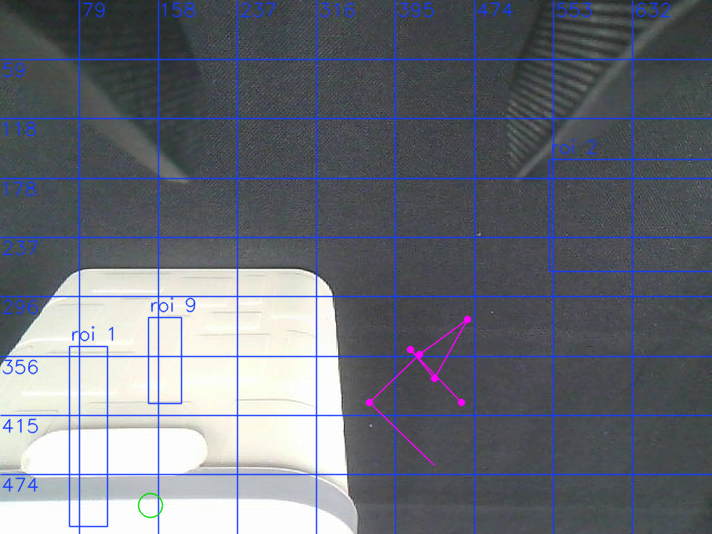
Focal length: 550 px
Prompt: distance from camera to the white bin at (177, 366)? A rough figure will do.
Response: Depth: 34 centimeters.

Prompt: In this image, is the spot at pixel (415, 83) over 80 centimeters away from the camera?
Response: no

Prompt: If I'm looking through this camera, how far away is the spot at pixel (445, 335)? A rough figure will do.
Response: About 49 centimeters from the camera.

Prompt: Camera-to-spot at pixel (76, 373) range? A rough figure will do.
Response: About 34 centimeters from the camera.

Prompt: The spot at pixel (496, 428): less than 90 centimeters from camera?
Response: yes

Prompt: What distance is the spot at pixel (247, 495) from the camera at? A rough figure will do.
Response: The spot at pixel (247, 495) sits about 26 centimeters away.

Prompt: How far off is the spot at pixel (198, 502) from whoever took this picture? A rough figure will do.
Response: Maybe 26 centimeters.

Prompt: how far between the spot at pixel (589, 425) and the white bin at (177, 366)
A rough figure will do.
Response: That's roughly 41 centimeters.

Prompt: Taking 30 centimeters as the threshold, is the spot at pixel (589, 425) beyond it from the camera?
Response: yes

